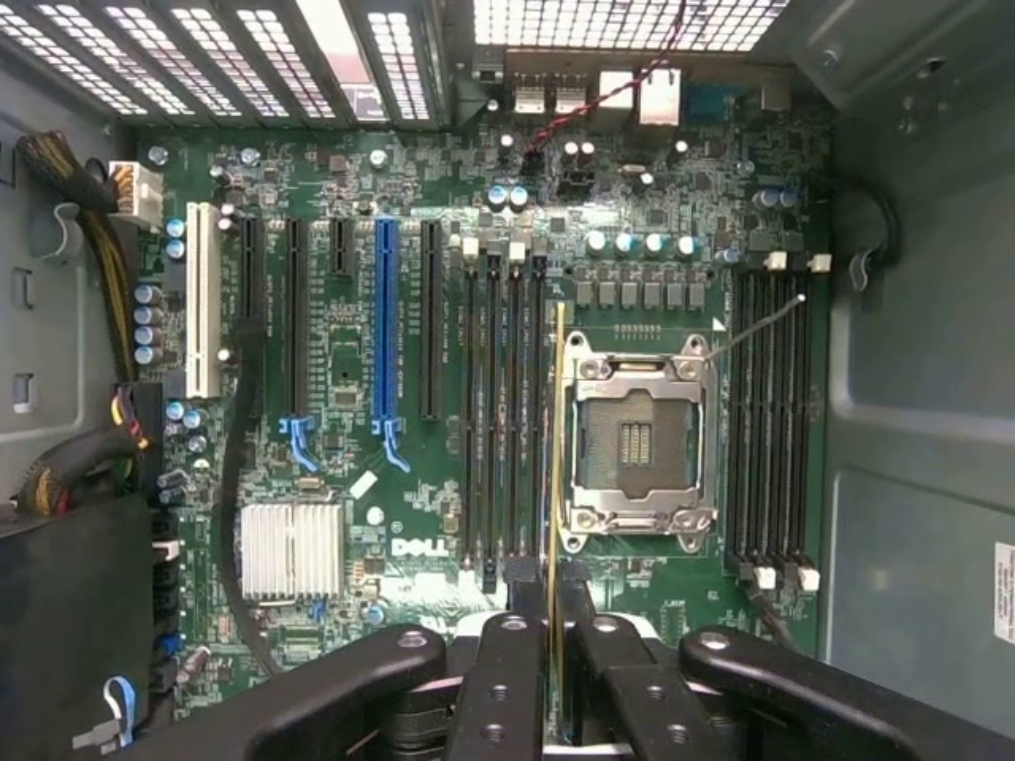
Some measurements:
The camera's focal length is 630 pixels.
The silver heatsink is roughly 46 mm across.
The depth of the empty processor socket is 291 mm.
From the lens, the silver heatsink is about 285 mm away.
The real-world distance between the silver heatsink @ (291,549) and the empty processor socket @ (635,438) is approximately 166 mm.
